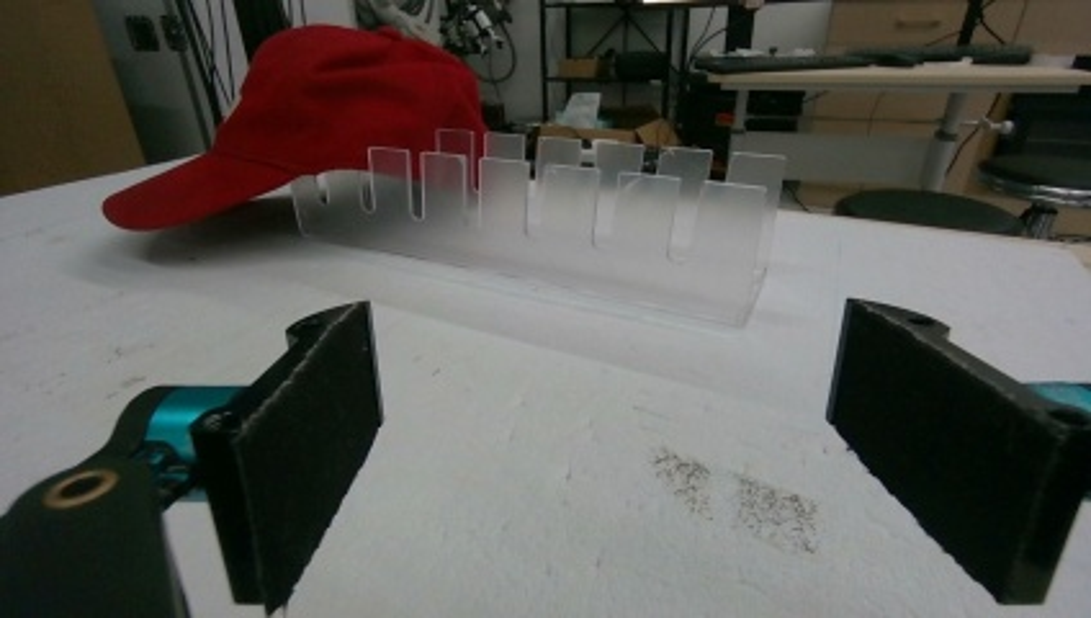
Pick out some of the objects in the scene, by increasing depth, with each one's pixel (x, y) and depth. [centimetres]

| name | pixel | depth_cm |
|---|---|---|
| white desk | [531, 457] | 18.6 |
| clear acrylic rack | [667, 240] | 25.6 |
| red baseball cap | [312, 99] | 33.9 |
| black stool | [889, 204] | 108.7 |
| black stool | [1045, 181] | 116.6 |
| wooden cabinet | [63, 112] | 150.2 |
| white desk | [809, 158] | 174.6 |
| cardboard box | [631, 124] | 267.1 |
| cardboard box | [585, 68] | 301.5 |

